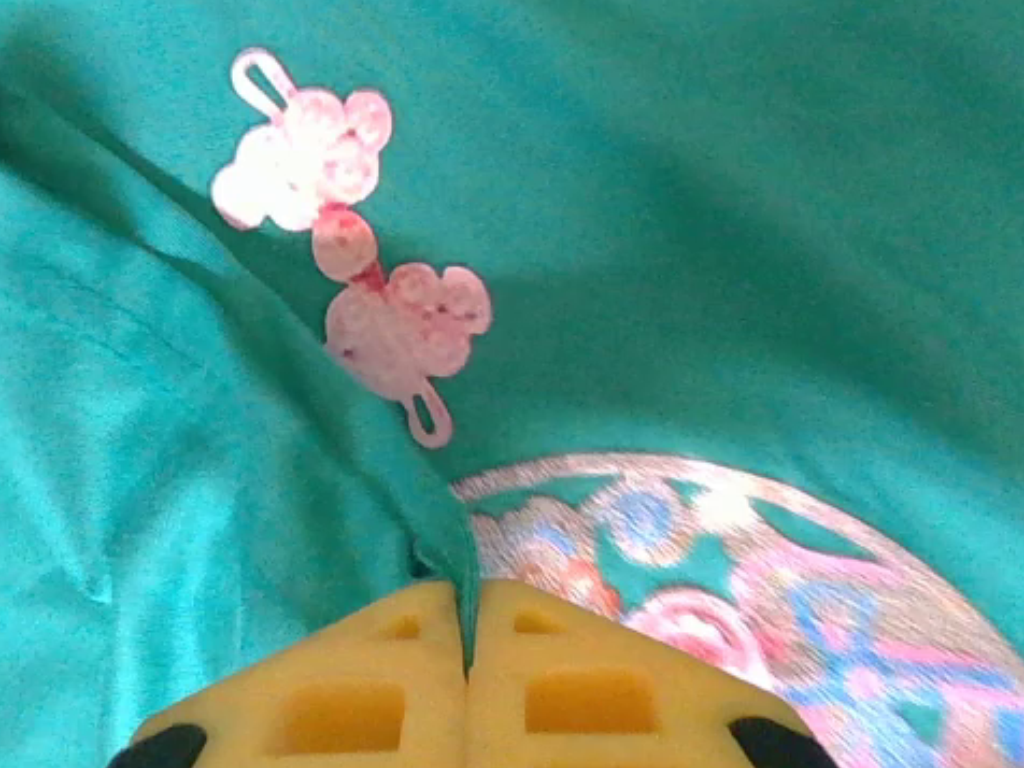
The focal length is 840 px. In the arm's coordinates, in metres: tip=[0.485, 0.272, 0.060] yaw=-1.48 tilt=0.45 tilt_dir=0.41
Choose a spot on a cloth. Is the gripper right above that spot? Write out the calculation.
Cloth: at (751, 78)
Spot straight below the gripper: (499, 527)
Gap right in the image ≈ 0.038 m
Gap up in the image ≈ 0.068 m
Image right, in the arm's axes = (cos(yaw), sin(yaw)) = (cos(-1.48), sin(-1.48)) = (0.091, -0.996)
Image up, in the arm's axes = (-sin(yaw), cos(yaw)) = (0.996, 0.091)
Move = gap right * image right + gap up * image up = 0.038 * (0.091, -0.996) + 0.068 * (0.996, 0.091) = (0.071, -0.032) m
Goal = tip + move = (0.485, 0.272) + (0.071, -0.032) = (0.556, 0.240) m
Length of the move = sqrt(0.071^2 + (-0.032)^2) = 0.078 m
Lined up (within 0.02 m)? 0.078 >= 0.02, so no
